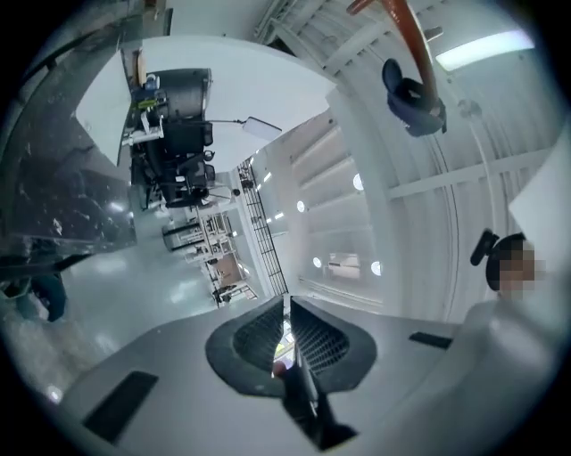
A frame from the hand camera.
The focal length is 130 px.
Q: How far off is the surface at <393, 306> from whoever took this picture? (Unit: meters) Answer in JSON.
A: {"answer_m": 1.34}
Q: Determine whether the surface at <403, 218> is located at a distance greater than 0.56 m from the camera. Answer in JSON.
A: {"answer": true}
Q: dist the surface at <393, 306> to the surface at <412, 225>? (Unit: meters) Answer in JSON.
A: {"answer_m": 1.06}
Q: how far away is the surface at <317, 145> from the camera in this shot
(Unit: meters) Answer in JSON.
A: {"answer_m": 5.59}
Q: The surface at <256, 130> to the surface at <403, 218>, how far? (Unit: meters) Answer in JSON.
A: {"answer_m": 1.99}
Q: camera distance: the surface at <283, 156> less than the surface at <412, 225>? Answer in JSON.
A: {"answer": false}
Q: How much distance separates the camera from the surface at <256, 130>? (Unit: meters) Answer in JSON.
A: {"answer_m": 1.32}
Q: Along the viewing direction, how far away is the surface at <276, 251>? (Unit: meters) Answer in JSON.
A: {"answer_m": 7.03}
